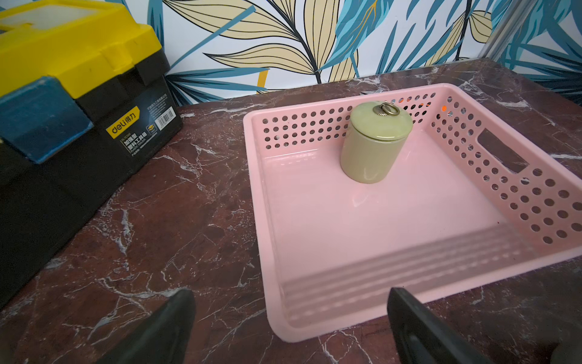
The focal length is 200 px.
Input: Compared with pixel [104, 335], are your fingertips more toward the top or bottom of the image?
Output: top
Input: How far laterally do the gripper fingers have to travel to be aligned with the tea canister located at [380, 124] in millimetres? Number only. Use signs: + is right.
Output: +113
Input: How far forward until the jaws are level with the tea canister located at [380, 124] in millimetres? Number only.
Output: 194
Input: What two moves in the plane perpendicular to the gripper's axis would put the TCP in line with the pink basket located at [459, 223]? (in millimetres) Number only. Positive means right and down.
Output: [+229, +84]
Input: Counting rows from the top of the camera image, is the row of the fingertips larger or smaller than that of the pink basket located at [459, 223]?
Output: larger
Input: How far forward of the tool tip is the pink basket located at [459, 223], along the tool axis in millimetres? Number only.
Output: 160
